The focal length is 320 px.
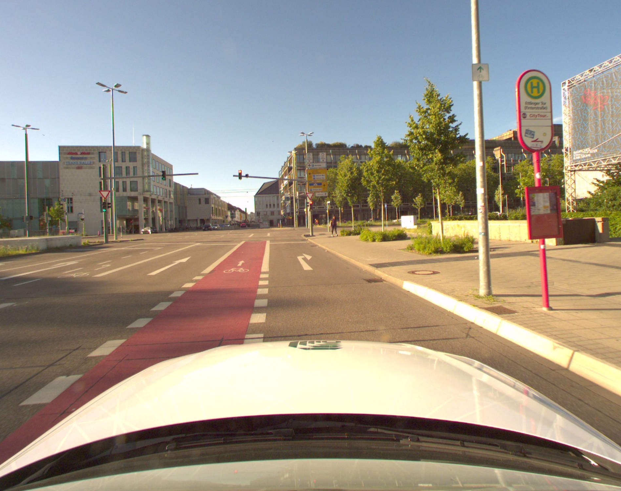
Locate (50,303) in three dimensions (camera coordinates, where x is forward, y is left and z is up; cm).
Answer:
(652, 522, -113)

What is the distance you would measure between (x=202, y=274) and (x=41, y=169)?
87.2m

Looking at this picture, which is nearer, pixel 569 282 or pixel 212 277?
pixel 569 282

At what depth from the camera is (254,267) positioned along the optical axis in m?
10.9

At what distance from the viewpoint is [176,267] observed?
1118 cm

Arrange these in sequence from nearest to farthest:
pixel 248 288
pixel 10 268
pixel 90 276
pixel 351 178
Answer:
pixel 248 288 → pixel 90 276 → pixel 10 268 → pixel 351 178

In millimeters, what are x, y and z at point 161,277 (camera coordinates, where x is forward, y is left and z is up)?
(9365, 4328, -878)

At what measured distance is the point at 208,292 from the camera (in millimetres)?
7120

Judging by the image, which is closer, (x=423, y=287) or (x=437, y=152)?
(x=423, y=287)

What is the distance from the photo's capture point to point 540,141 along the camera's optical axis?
14.9 ft

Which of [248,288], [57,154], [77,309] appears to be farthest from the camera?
[57,154]

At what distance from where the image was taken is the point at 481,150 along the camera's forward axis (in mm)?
5294

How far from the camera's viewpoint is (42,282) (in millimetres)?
9000

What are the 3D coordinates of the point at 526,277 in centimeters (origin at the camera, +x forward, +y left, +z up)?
(701, -468, -67)

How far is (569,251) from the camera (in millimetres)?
10386

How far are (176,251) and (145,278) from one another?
8700 millimetres

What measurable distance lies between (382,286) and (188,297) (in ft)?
13.8

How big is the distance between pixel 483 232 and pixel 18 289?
10.5 metres

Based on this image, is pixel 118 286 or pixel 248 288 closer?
pixel 248 288

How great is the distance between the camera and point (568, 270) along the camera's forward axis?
295 inches

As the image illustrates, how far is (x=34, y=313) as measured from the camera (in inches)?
226

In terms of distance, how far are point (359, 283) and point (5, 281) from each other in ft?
32.8

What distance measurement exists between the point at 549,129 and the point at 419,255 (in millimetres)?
7669
